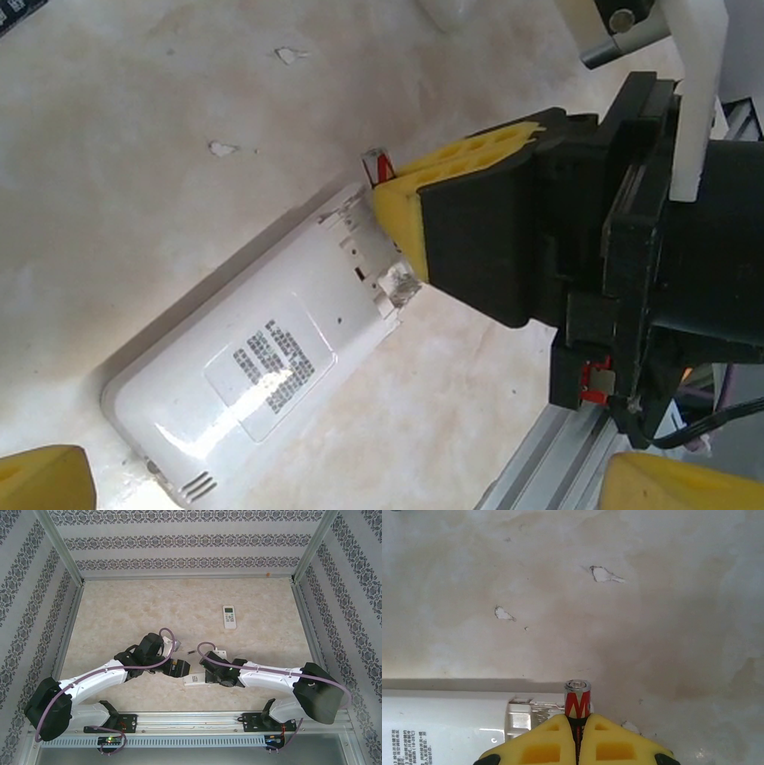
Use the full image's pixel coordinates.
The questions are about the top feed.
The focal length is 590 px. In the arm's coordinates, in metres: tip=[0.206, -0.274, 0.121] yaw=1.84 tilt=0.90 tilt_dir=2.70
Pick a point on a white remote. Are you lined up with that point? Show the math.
White remote: at (254, 381)
Going straight down, the gripper lands at: (129, 429)
Gap right in the image ~ 0.037 m
Gap up in the image ~ 0.014 m
Image right, in the arm's axes = (cos(yaw), sin(yaw)) = (cos(1.84), sin(1.84)) = (-0.266, 0.964)
Image up, in the arm's axes = (-sin(yaw), cos(yaw)) = (-0.964, -0.266)
Move = gap right * image right + gap up * image up = 0.037 * (-0.266, 0.964) + 0.014 * (-0.964, -0.266) = (-0.023, 0.032) m
Goal = tip + move = (0.206, -0.274) + (-0.023, 0.032) = (0.183, -0.242) m
Length of the move = sqrt((-0.023)**2 + 0.032**2) = 0.039 m
Lined up (within 0.02 m)? 0.039 >= 0.02, so no
